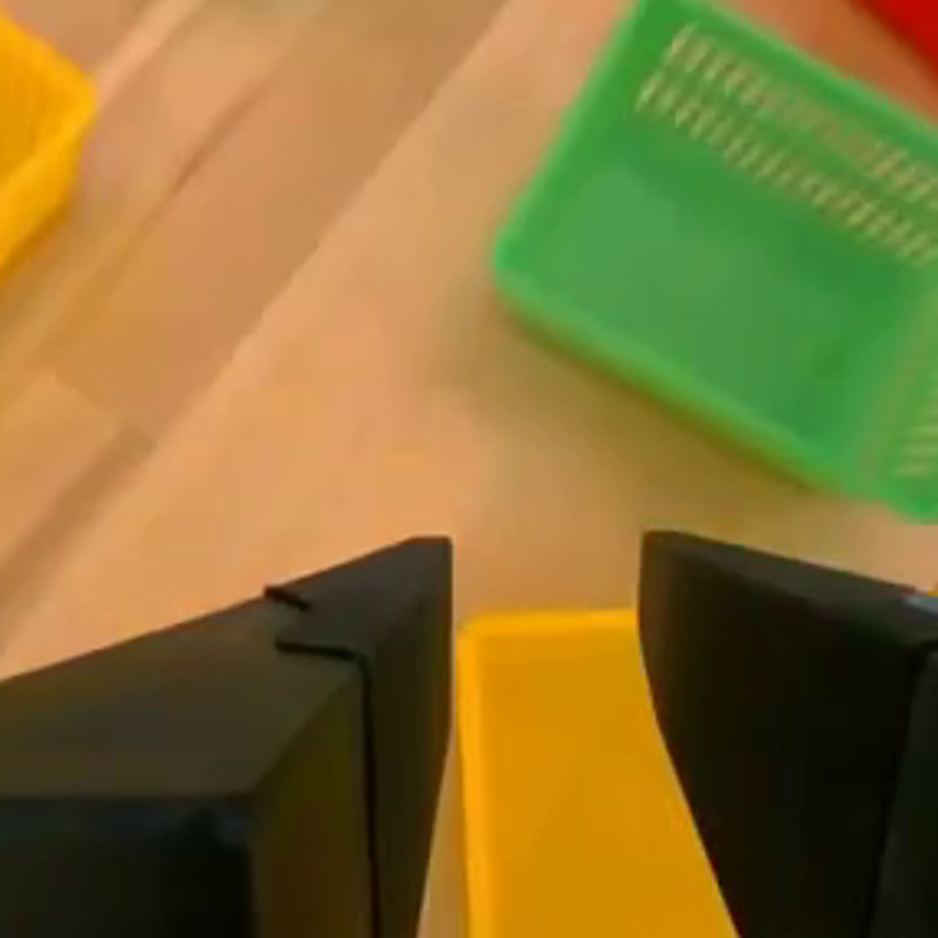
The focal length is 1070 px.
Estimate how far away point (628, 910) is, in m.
0.322
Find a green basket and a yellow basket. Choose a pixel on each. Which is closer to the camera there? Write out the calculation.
Green basket: at (769, 250), depth: about 36.9 cm
Yellow basket: at (595, 897), depth: about 32.1 cm
Compare the depths: 32.1 < 36.9
Answer: yellow basket
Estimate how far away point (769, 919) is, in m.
0.074
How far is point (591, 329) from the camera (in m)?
0.321
